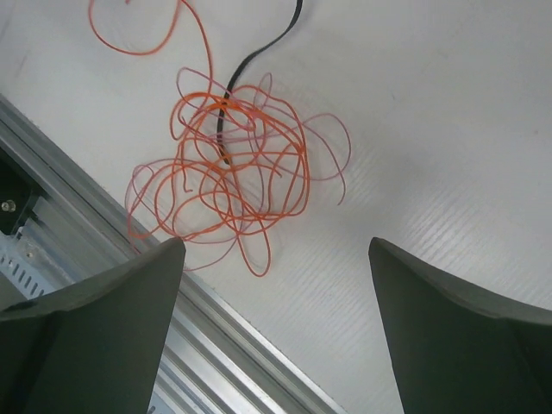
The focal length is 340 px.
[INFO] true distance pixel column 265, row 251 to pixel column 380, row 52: 18.4 centimetres.
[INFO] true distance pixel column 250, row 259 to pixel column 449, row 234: 16.1 centimetres.
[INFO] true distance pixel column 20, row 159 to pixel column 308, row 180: 31.9 centimetres.
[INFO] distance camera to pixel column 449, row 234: 24.9 centimetres.
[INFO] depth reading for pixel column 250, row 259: 29.7 centimetres.
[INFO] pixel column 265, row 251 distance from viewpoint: 29.3 centimetres.
